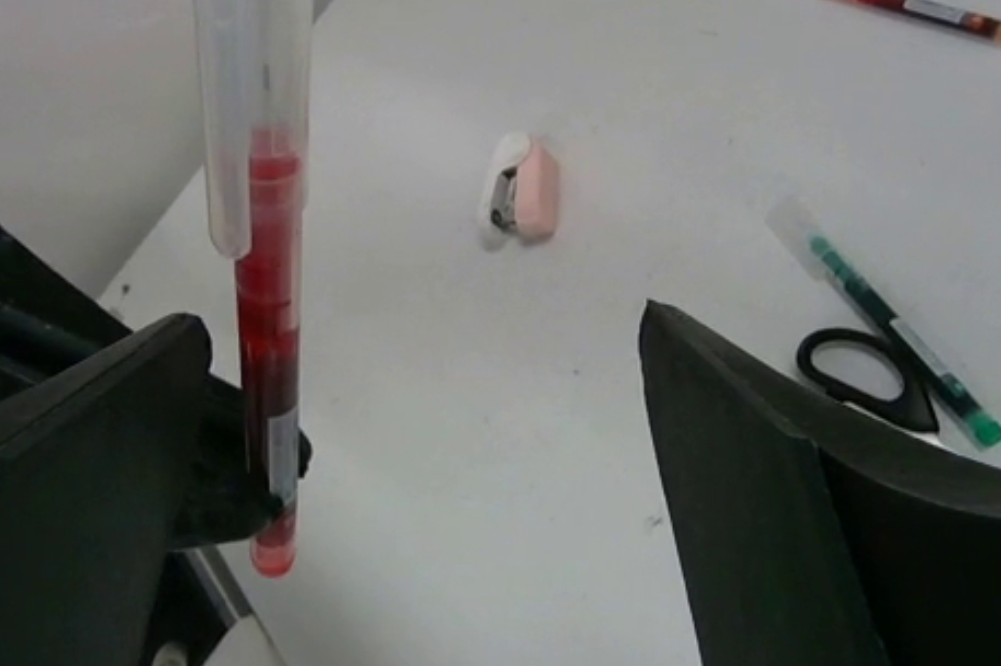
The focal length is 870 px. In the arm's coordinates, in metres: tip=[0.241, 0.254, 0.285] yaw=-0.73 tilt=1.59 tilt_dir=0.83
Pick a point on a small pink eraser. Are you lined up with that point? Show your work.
Small pink eraser: pixel (539, 176)
Where the gripper would land, going straight down: (839, 661)
Gap right in the image ≈ -0.085 m
Gap up in the image ≈ 0.262 m
Image right, in the arm's axes = (cos(yaw), sin(yaw)) = (cos(-0.73), sin(-0.73)) = (0.745, -0.667)
Image up, in the arm's axes = (-sin(yaw), cos(yaw)) = (0.667, 0.745)
Move = gap right * image right + gap up * image up = -0.085 * (0.745, -0.667) + 0.262 * (0.667, 0.745) = (0.111, 0.252) m
Target = tip + move = (0.241, 0.254) + (0.111, 0.252) = (0.352, 0.506) m
Length of the move = sqrt(0.111^2 + 0.252^2) = 0.275 m
Lined up (within 0.02 m)? 0.275 >= 0.02, so no
